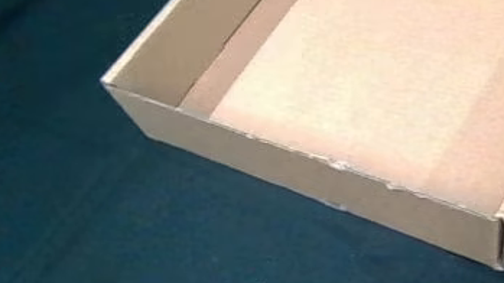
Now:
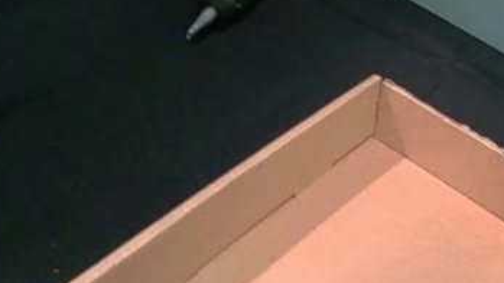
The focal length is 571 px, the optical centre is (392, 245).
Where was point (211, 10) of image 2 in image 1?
out of view
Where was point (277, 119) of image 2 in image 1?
out of view
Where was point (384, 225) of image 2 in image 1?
out of view
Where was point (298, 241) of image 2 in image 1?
[295, 2]
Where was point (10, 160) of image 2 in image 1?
[64, 21]
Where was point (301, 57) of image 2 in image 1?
out of view
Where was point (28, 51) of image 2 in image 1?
out of view
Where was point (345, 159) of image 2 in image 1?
out of view
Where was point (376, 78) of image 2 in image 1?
out of view
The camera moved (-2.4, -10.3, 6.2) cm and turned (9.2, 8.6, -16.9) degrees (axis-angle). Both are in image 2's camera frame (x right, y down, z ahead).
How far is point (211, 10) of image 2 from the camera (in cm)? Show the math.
Match in image 1: out of view, so can't triangulate
Estimated depth ≈ 35.7 cm
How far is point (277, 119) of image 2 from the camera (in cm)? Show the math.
Match in image 1: out of view, so can't triangulate
Estimated depth ≈ 32.7 cm
